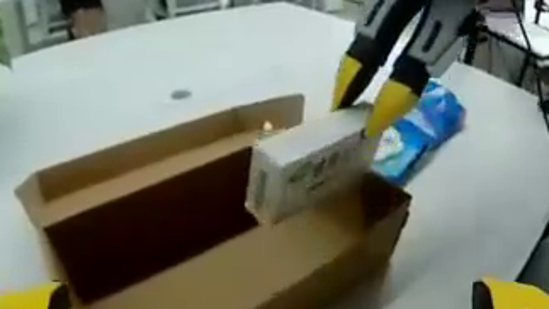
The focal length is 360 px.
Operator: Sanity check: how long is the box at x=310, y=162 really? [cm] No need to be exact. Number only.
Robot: 10
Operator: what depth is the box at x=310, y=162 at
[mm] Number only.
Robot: 234
